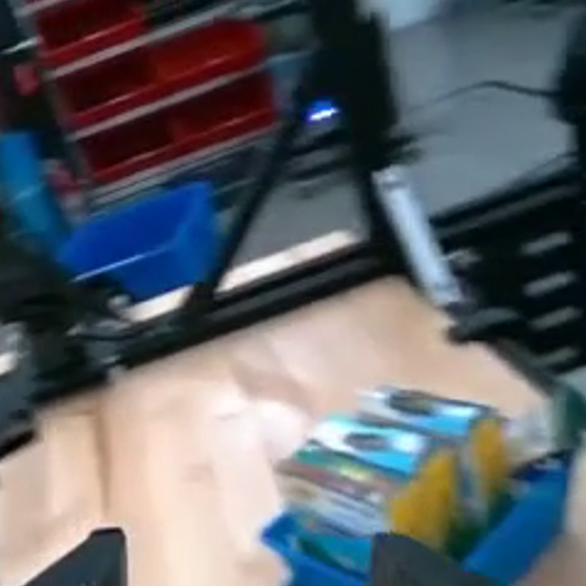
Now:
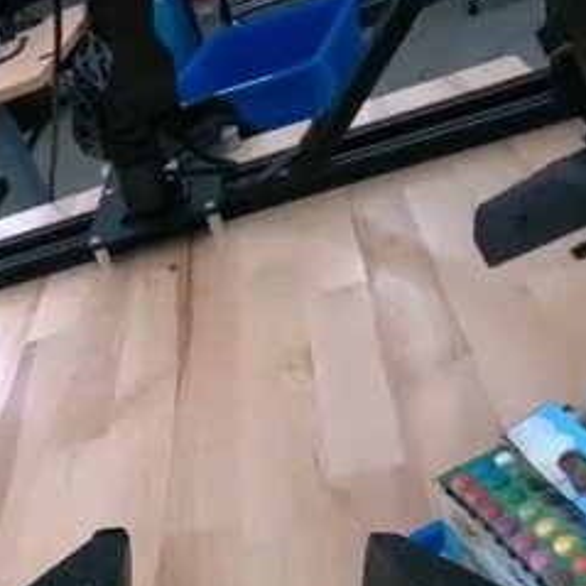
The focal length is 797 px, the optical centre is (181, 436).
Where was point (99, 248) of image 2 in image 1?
[21, 401]
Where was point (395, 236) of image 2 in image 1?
[265, 372]
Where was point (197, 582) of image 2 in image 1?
out of view
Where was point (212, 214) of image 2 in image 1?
[112, 367]
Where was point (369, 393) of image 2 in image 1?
[261, 489]
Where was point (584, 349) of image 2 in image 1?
hidden
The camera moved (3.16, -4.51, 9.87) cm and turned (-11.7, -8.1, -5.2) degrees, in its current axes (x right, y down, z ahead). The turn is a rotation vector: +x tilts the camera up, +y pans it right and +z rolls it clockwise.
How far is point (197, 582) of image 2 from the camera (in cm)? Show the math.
Match in image 1: out of view, so can't triangulate
Estimated depth ≈ 39.9 cm
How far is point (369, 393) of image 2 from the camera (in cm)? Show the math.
Match in image 1: (261, 489)
Lens distortion: small
Without the rotation = (261, 489) rotated by (11.7, 8.1, 5.2) degrees = (381, 337)
Parallax in y = 337 − 393 = -56 px
Pixels from centre = 337 − 436 = -99 px
Depth = (focal length × move down − pixels from centre × move ahead) / parallax = (797 × (-4.51) − (-99) × 9.87) / (-56) = (-3594.47 − (-977.13)) / (-56) = -2617.34 / (-56) = 46.7 cm
